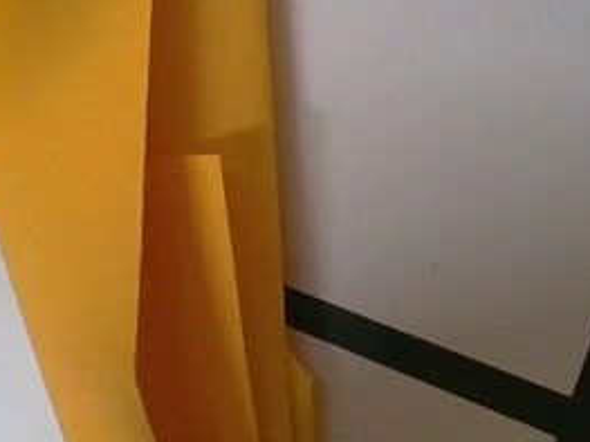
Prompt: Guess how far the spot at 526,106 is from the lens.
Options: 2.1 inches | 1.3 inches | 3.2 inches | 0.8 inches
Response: 3.2 inches

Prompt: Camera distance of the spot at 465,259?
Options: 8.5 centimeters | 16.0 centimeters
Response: 8.5 centimeters

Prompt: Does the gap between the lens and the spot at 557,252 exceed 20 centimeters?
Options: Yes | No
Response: No

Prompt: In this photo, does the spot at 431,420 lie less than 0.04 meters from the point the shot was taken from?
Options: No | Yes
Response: No

